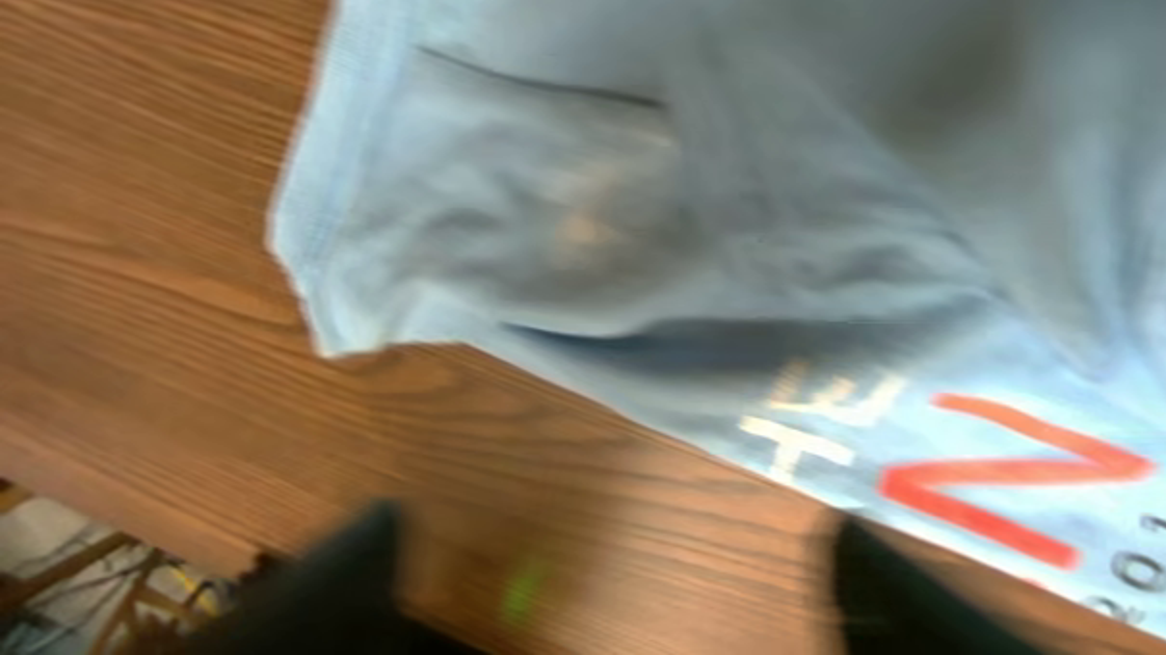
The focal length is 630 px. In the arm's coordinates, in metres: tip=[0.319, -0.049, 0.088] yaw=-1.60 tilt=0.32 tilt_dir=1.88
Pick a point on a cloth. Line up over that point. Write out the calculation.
Cloth: pixel (812, 199)
Going straight down, the gripper lands at: (721, 255)
Gap right in the image ≈ 0.021 m
Gap up in the image ≈ 0.020 m
Image right, in the arm's axes = (cos(yaw), sin(yaw)) = (cos(-1.60), sin(-1.60)) = (-0.029, -1.000)
Image up, in the arm's axes = (-sin(yaw), cos(yaw)) = (1.000, -0.029)
Move = gap right × image right + gap up × image up = 0.021 × (-0.029, -1.000) + 0.020 × (1.000, -0.029) = (0.019, -0.022) m
Target = tip + move = (0.319, -0.049) + (0.019, -0.022) = (0.338, -0.071) m
Distance to move = √(0.019² + (-0.022)²) = 0.029 m
Lined up before the move (within 0.02 m)? 0.029 ≥ 0.02, so no
